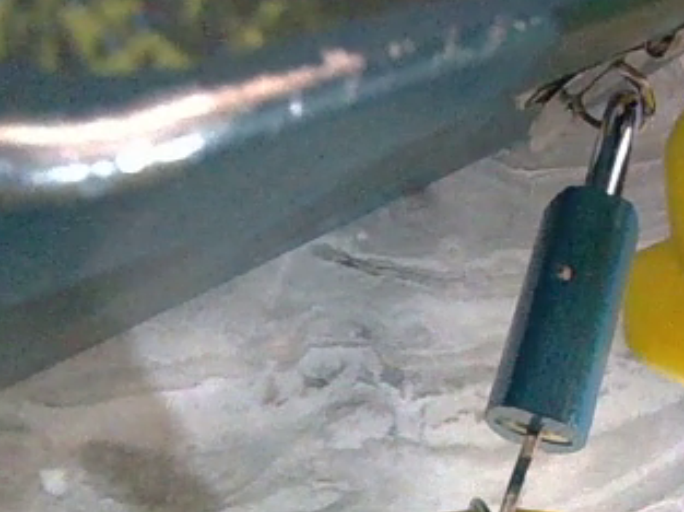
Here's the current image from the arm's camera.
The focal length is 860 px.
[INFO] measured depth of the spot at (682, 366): 11.1 cm
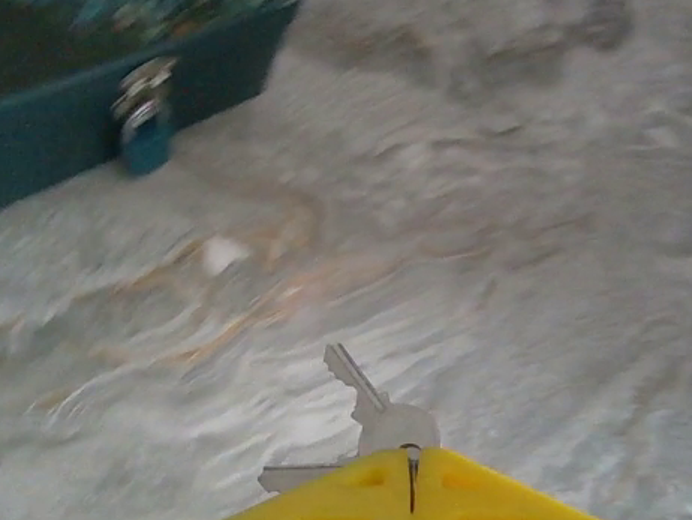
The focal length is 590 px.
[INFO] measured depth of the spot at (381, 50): 37.4 cm
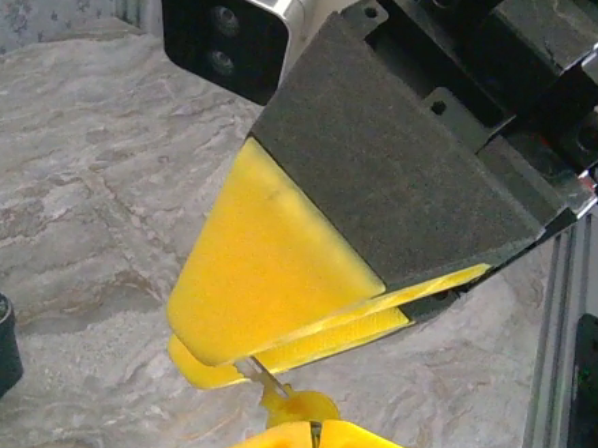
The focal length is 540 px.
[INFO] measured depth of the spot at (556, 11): 10.8 cm
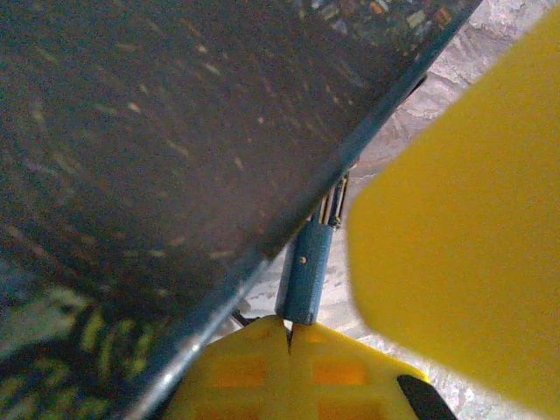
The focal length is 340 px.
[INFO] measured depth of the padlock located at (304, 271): 8.3 cm
